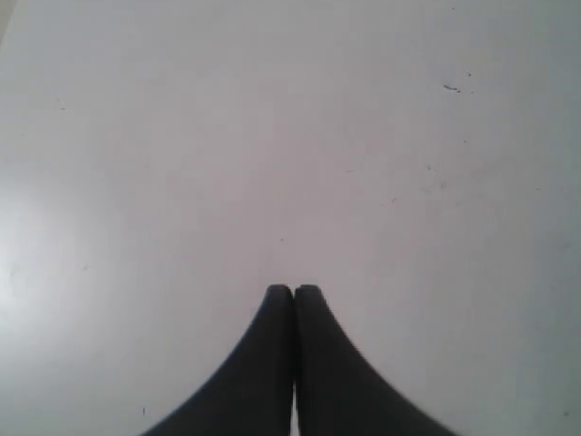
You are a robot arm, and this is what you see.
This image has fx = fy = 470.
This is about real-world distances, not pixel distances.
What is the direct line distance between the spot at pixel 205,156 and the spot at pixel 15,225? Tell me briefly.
~23.7 cm
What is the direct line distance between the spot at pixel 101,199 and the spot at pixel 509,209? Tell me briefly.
~37.5 cm
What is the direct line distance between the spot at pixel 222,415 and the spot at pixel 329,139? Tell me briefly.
~34.6 cm
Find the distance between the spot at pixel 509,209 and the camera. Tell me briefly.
About 32.3 cm.
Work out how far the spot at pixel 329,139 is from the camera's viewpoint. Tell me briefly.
About 39.7 cm.
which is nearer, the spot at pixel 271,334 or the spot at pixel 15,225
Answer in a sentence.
That's the spot at pixel 271,334.
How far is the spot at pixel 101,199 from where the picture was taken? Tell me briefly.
Estimated at 47.8 cm.
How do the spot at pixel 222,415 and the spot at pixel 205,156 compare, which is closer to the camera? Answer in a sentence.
The nearer one is the spot at pixel 222,415.
